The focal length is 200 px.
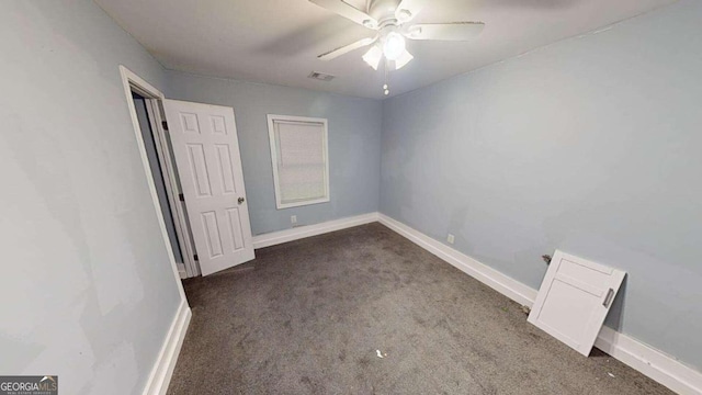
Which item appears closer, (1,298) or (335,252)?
(1,298)

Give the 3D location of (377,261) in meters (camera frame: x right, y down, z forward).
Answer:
(0.37, 0.87, 2.73)

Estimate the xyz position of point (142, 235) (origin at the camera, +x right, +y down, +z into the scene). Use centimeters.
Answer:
(-144, 26, 138)

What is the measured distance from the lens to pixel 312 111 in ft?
10.1

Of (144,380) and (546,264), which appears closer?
(144,380)

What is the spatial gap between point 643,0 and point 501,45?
27.0 inches

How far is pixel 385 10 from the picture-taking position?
41.0 inches

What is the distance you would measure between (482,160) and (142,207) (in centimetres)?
310

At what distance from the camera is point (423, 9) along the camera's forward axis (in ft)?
4.09

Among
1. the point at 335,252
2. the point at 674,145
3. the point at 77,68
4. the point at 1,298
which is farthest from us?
the point at 335,252

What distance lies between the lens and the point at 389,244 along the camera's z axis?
3.19 metres

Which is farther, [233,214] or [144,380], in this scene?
[233,214]

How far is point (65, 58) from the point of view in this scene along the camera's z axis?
943mm

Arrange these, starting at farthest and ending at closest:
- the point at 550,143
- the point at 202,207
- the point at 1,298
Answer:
the point at 202,207 → the point at 550,143 → the point at 1,298

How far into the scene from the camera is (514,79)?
188cm

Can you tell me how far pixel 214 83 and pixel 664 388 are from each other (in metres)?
4.72

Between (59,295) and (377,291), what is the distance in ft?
6.91

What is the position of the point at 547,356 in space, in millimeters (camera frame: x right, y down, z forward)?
(1496, 1204, 1522)

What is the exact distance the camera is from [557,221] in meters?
1.74

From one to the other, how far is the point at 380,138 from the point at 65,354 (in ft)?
12.5

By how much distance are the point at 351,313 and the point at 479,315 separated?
3.96 feet

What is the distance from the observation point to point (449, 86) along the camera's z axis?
2.46m

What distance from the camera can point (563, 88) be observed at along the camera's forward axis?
1609 mm
